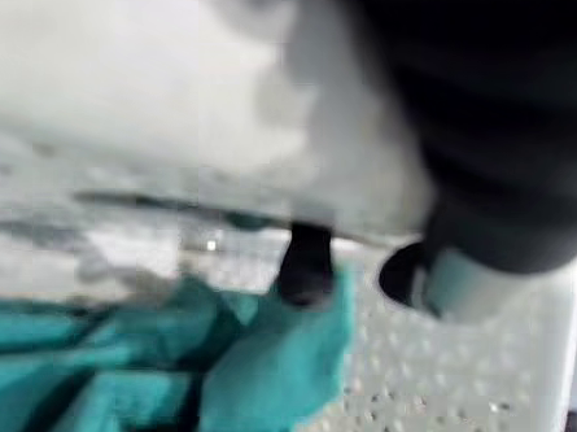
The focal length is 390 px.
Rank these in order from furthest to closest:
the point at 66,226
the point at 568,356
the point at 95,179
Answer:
the point at 568,356 → the point at 66,226 → the point at 95,179

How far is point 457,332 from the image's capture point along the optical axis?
19.0 cm

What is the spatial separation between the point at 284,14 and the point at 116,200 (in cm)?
6.4

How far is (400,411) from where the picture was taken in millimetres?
201

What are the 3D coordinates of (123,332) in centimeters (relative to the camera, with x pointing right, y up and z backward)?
(-5.4, -3.8, -12.7)

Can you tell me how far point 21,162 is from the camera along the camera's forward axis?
64mm

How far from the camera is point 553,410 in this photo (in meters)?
0.166

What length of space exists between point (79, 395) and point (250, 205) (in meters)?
0.073

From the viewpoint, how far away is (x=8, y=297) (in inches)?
5.36

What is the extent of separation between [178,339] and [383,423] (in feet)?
0.436

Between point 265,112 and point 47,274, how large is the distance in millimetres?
123

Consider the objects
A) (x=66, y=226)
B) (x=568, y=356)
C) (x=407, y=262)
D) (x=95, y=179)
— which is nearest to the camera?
(x=95, y=179)

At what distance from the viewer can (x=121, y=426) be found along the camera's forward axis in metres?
0.107

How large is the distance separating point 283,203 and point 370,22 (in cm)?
3.6

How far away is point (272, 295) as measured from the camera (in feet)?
0.435

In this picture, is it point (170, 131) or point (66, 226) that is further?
point (66, 226)

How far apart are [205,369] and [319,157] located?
10.2 cm

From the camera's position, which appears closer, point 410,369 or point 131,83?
point 131,83

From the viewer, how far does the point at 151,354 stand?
12.8cm

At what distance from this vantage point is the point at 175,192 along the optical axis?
7.9 centimetres

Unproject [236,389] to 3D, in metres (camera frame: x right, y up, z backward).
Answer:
(-0.017, -0.055, -0.122)

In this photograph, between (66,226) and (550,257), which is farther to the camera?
(66,226)

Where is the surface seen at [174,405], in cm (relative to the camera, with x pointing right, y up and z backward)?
(-3.6, -6.0, -12.1)
